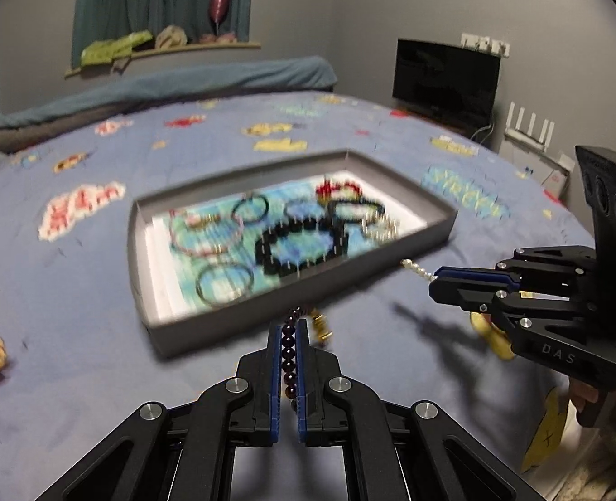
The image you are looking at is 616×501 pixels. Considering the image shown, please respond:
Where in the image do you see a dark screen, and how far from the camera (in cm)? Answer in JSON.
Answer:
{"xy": [446, 79], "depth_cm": 123.2}

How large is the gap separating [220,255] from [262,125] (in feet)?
1.593

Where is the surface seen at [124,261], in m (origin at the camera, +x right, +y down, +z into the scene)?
(-0.177, 0.009, 0.228)

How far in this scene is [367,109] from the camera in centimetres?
88.6

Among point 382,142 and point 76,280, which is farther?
point 382,142

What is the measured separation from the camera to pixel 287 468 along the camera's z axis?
0.118 metres

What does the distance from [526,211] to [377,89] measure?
190.8 cm

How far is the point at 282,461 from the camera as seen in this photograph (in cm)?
12.0

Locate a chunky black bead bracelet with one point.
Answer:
(290,246)

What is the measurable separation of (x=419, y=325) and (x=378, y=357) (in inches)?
1.74

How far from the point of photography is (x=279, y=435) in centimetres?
13.2

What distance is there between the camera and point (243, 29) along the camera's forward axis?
176.4 centimetres

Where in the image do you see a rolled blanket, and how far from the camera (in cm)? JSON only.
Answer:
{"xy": [163, 85], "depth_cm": 89.3}

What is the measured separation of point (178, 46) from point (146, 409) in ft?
8.151

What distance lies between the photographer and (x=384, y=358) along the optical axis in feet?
0.564

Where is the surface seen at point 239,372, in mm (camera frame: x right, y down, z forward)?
(-23, 42, 88)

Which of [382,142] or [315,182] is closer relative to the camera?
[315,182]

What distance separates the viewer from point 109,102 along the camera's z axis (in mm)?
773

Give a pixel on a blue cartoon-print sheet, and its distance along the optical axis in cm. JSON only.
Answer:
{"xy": [63, 280], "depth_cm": 19.5}

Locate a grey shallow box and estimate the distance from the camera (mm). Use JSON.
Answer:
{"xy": [217, 330], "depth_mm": 164}

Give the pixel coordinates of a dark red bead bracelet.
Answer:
(290,353)

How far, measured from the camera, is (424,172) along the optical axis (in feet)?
1.417
